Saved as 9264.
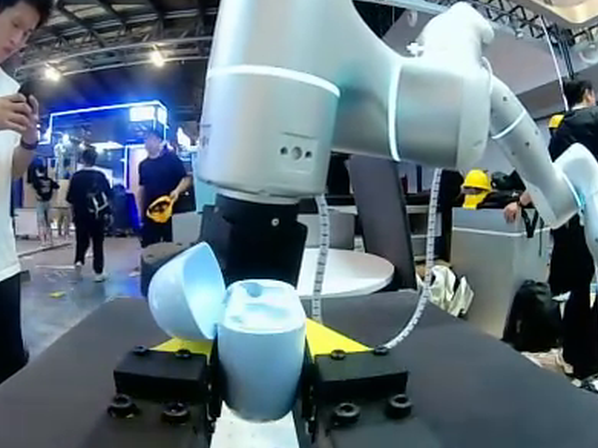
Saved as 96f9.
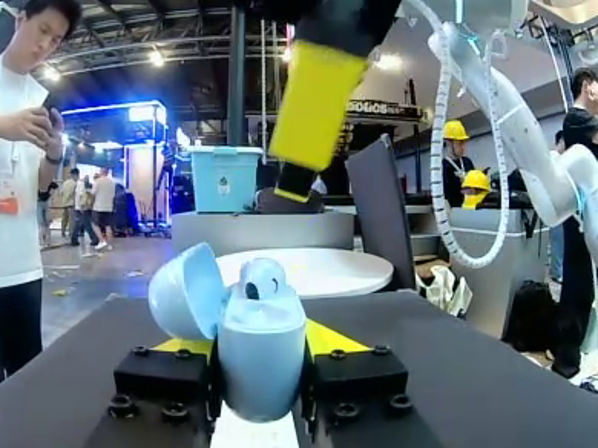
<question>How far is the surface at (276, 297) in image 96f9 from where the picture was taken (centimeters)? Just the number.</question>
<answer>11.0</answer>
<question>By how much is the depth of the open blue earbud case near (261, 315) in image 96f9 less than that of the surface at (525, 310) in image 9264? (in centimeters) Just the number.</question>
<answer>145.4</answer>
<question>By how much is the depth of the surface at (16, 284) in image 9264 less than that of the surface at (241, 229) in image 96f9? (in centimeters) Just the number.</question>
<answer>77.7</answer>
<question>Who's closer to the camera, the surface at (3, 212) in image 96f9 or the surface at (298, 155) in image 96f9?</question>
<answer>surface at (298, 155) in image 96f9</answer>
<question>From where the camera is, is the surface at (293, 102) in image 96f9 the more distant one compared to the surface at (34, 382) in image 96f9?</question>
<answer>No</answer>
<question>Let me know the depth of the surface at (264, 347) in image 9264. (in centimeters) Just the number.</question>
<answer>8.9</answer>
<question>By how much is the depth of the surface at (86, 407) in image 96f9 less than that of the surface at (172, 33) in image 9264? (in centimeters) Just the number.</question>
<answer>464.7</answer>
